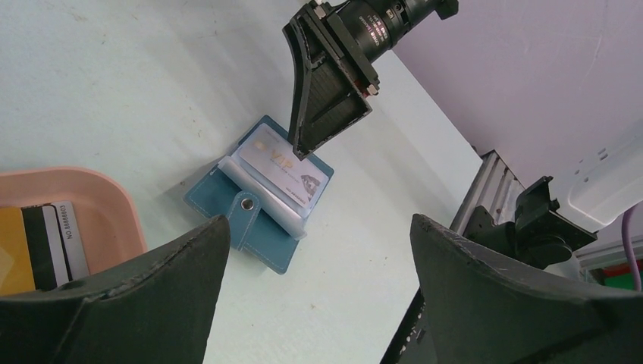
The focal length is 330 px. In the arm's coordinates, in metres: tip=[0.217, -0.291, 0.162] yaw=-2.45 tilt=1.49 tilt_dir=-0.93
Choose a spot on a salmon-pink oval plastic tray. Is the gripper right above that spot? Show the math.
Salmon-pink oval plastic tray: pixel (61, 183)
Spot straight below the gripper: (215, 297)
Gap right in the picture ≈ -0.121 m
Gap up in the picture ≈ 0.050 m
Picture right, in the arm's axes = (cos(yaw), sin(yaw)) = (cos(-2.45), sin(-2.45)) = (-0.770, -0.638)
Picture up, in the arm's axes = (-sin(yaw), cos(yaw)) = (0.638, -0.770)
Move = gap right * picture right + gap up * picture up = -0.121 * (-0.770, -0.638) + 0.050 * (0.638, -0.770) = (0.125, 0.039) m
New position = tip + move = (0.217, -0.291) + (0.125, 0.039) = (0.342, -0.252) m
Distance to move = sqrt(0.125^2 + 0.039^2) = 0.131 m
Lined up (within 0.02 m)? 0.131 >= 0.02, so no
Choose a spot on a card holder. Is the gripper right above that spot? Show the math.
Card holder: pixel (215, 197)
Spot straight below the gripper: (215, 297)
Gap right in the picture ≈ -0.022 m
Gap up in the picture ≈ 0.073 m
Picture right, in the arm's axes = (cos(yaw), sin(yaw)) = (cos(-2.45), sin(-2.45)) = (-0.770, -0.638)
Picture up, in the arm's axes = (-sin(yaw), cos(yaw)) = (0.638, -0.770)
Move = gap right * picture right + gap up * picture up = -0.022 * (-0.770, -0.638) + 0.073 * (0.638, -0.770) = (0.064, -0.042) m
New position = tip + move = (0.217, -0.291) + (0.064, -0.042) = (0.281, -0.333) m
Distance to move = sqrt(0.064^2 + (-0.042)^2) = 0.077 m
Lined up (within 0.02 m)? 0.077 >= 0.02, so no
